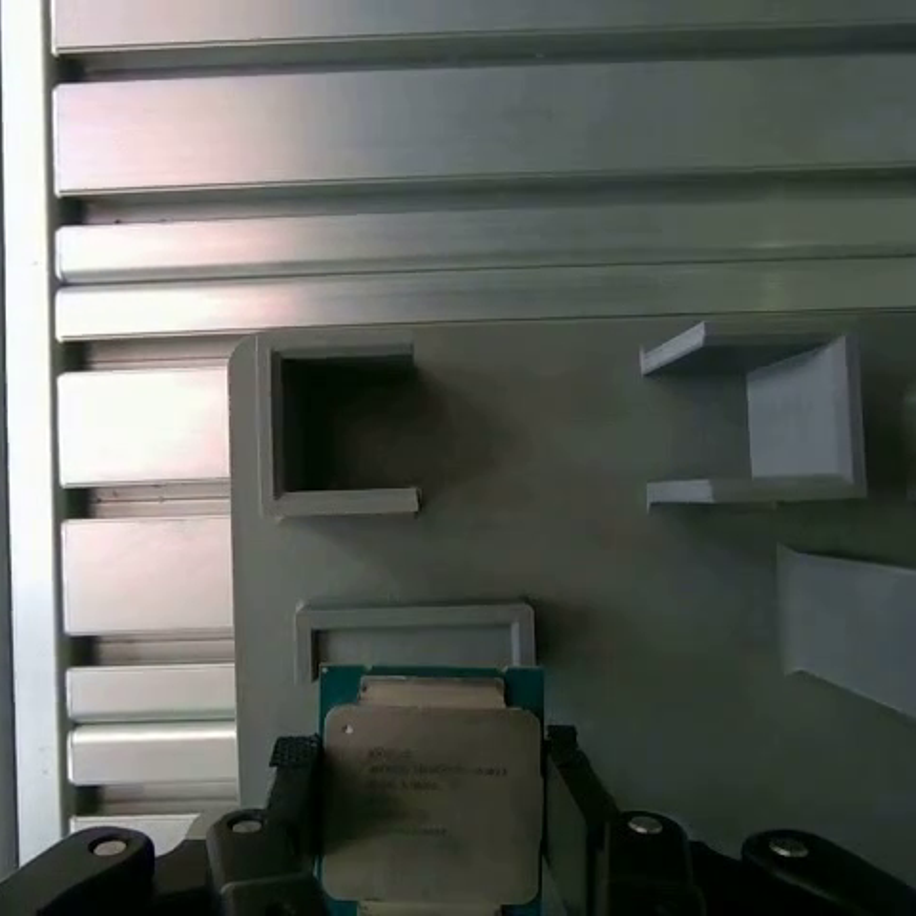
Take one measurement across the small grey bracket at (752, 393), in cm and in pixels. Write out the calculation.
Real size ≈ 3.8 cm
Endpoints: (749, 325), (757, 502)
Apparent size = √((757 − 749)² + (502 − 325)²) = 177 px
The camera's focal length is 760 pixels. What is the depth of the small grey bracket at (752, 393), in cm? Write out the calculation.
Distance from the camera = focal length × real size / apparent size = 760 × 3.8 / 177 = 16.3 cm
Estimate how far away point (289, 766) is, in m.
0.14
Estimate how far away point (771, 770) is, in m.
0.19
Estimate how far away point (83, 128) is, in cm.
20.7
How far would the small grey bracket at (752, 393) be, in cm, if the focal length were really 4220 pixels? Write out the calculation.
Distance from the camera = focal length × real size / apparent size = 4220 × 3.8 / 177 = 90.6 cm
